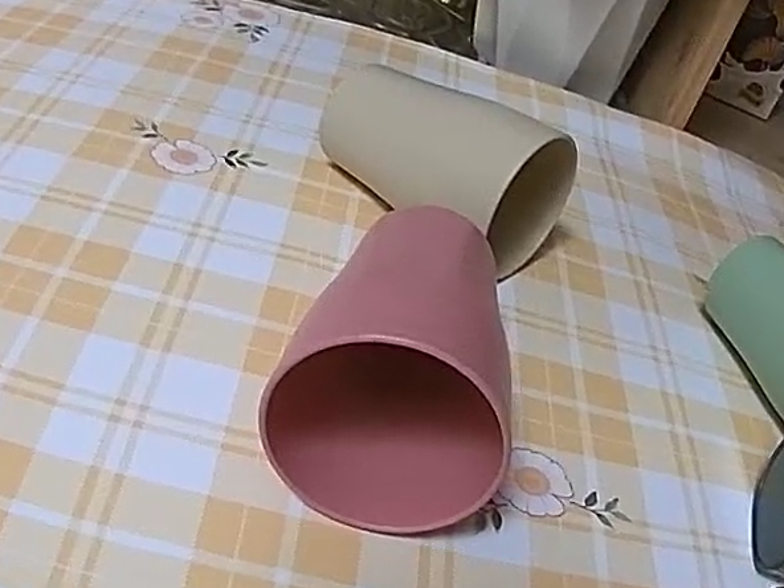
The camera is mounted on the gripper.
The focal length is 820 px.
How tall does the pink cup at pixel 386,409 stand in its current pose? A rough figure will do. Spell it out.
Seventy-one millimetres.
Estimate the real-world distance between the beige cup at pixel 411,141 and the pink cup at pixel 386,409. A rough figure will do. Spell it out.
One hundred thirty-one millimetres.
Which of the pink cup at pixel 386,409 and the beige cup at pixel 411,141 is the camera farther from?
The beige cup.
